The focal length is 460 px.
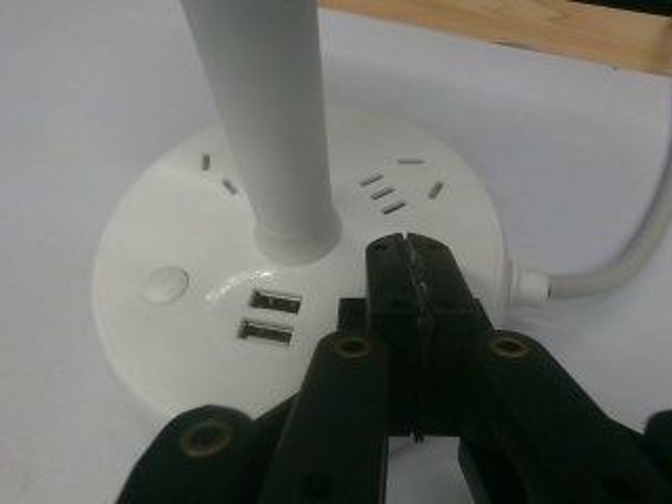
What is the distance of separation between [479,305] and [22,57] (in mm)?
271

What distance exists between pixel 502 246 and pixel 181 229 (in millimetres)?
91

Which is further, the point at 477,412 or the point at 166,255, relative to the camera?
the point at 166,255

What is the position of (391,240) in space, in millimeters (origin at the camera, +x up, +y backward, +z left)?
(3, -115, -14)

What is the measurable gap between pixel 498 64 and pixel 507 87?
1.8 centimetres

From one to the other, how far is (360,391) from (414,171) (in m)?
0.092

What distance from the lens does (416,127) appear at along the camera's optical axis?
6.02 inches

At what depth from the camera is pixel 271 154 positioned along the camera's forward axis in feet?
0.313

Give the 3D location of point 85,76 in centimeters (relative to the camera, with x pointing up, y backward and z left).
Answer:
(8.7, -23.0, 12.4)

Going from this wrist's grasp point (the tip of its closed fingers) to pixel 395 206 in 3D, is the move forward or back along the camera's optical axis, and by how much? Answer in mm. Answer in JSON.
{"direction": "forward", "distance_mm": 20}

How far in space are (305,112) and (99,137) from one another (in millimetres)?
151

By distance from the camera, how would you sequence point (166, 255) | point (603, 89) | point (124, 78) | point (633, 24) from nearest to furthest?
point (166, 255), point (603, 89), point (124, 78), point (633, 24)

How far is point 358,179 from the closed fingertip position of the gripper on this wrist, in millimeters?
40

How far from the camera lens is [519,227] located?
6.38 inches

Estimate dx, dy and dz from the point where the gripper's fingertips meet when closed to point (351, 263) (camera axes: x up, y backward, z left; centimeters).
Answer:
(0.3, -1.0, 1.0)

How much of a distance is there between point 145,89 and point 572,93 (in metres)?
0.200

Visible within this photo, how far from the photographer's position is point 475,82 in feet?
0.692

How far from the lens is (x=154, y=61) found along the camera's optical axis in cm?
23.4

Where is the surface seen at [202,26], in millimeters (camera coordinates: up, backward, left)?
(37, -75, 21)

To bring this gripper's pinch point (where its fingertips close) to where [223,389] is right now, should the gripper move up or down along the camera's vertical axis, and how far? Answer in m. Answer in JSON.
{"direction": "down", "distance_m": 0.025}

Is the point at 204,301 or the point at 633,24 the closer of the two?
the point at 204,301

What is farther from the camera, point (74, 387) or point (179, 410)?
point (74, 387)

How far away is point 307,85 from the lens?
0.086 m

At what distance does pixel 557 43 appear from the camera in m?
0.263

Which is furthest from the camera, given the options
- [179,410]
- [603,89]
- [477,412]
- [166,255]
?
[603,89]

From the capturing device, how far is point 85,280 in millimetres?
161

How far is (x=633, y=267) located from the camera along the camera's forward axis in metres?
0.141
